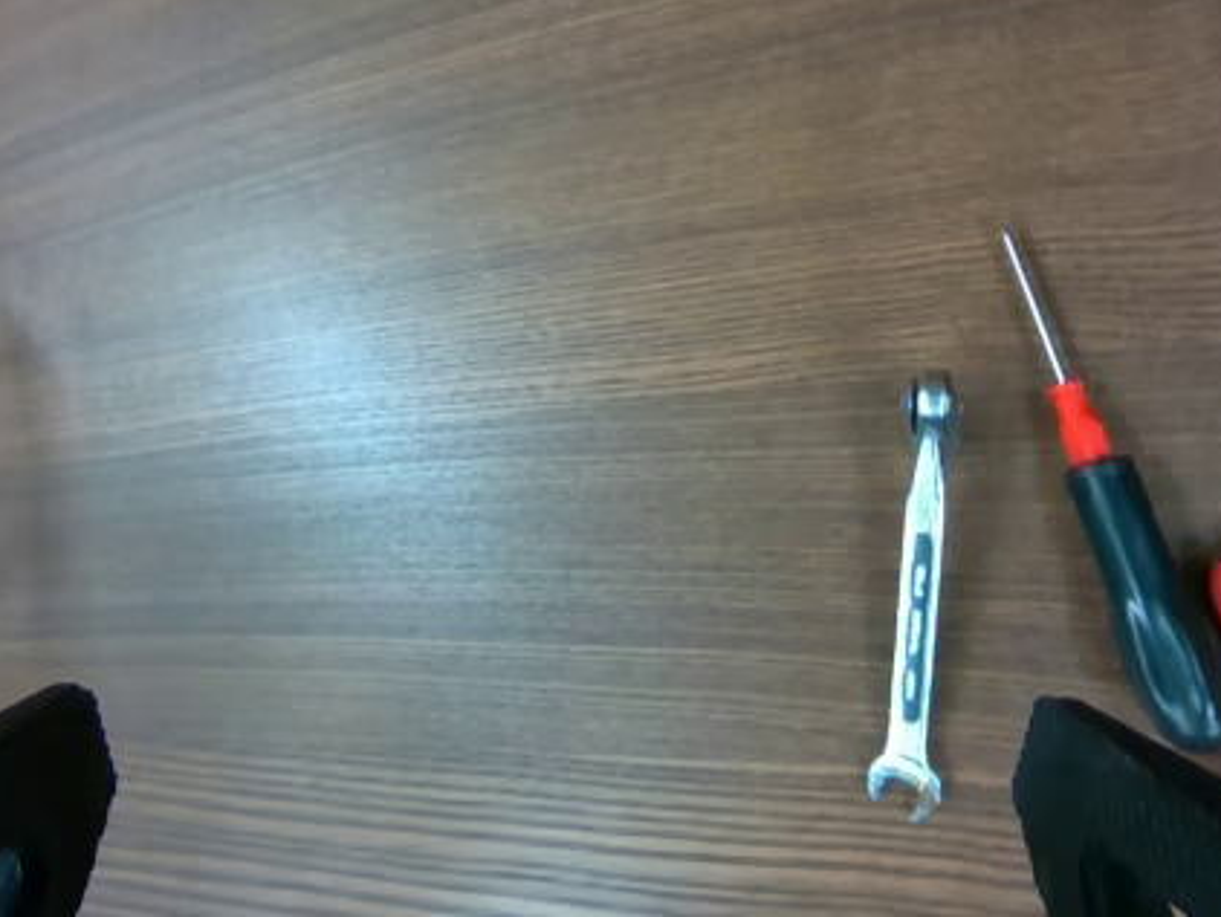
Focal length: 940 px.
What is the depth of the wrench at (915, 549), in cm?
27.4
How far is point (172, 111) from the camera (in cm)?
41.8
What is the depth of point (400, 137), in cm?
36.9
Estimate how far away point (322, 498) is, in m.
0.37
